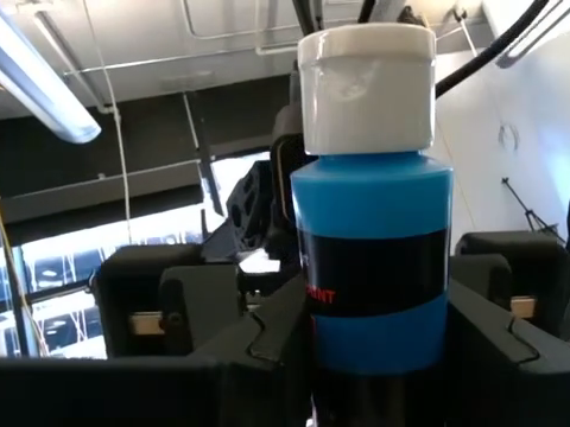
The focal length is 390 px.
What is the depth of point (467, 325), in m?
0.074
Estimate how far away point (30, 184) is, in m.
2.981
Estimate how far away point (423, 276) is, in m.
0.075
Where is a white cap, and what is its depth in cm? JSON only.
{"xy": [367, 61], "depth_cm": 6.9}
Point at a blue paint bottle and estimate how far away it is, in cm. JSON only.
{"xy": [372, 191], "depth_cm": 7.0}
